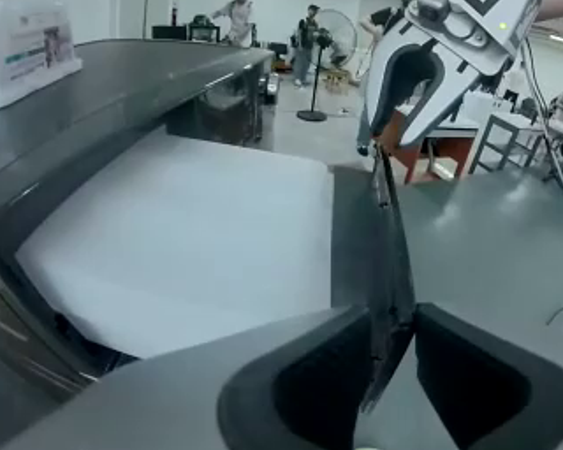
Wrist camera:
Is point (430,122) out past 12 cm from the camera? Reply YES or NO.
YES
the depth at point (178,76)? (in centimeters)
29
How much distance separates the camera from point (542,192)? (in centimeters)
168
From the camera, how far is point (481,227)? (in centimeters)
142
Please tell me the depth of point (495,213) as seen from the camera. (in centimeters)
152
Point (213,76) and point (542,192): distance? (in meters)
2.87
